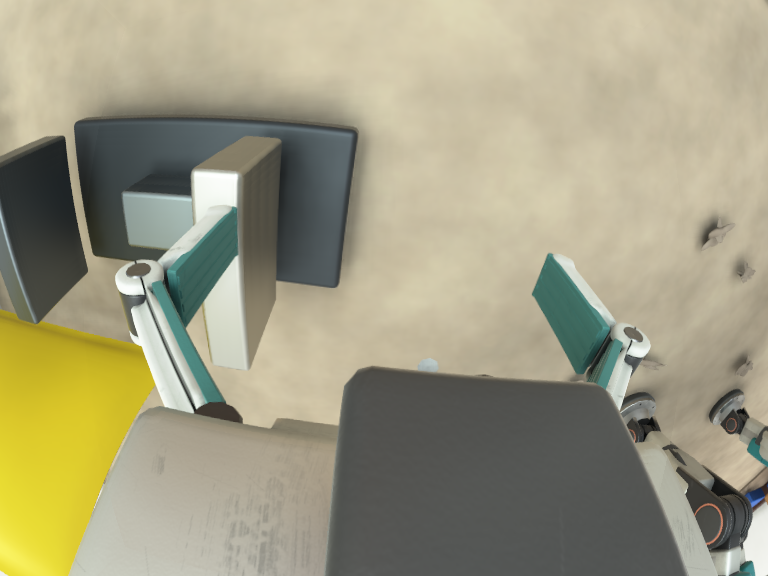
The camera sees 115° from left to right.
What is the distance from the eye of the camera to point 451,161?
32.8 cm

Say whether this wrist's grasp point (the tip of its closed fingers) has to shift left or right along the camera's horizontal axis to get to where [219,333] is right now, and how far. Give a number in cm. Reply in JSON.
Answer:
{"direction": "left", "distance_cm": 11.0}

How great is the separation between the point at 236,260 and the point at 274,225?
77mm

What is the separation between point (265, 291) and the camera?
272 millimetres

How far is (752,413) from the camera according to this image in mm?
618

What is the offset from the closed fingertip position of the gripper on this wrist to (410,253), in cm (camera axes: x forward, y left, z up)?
(20.7, -2.2, 1.7)

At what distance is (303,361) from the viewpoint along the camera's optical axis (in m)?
0.46

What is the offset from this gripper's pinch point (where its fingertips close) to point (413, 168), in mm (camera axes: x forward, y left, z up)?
(160, -22, 90)

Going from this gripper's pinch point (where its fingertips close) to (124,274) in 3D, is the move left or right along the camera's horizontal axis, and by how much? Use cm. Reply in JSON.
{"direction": "left", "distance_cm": 8.7}

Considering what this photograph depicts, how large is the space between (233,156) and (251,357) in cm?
13.2

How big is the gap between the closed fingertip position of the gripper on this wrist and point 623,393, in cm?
11.2

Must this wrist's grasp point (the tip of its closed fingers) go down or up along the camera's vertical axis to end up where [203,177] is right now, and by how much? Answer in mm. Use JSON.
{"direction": "up", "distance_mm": 39}

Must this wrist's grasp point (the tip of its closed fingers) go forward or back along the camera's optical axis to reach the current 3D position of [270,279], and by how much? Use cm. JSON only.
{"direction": "forward", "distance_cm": 11.3}

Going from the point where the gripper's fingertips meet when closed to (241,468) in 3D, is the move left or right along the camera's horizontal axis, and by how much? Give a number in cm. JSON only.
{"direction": "left", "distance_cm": 2.4}

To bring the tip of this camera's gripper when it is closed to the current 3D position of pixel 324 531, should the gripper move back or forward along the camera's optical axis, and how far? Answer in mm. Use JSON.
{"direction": "back", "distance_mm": 132}

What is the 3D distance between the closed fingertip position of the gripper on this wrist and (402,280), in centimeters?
22.5

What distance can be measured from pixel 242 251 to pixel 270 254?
0.239ft

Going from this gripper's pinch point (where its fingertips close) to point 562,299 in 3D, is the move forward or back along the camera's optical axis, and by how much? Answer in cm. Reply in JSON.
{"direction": "back", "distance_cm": 1.9}

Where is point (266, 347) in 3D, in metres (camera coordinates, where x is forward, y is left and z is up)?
(0.447, 0.143, -0.072)

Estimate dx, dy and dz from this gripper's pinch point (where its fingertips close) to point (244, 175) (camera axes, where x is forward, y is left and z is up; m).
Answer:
(0.008, 0.075, 0.040)
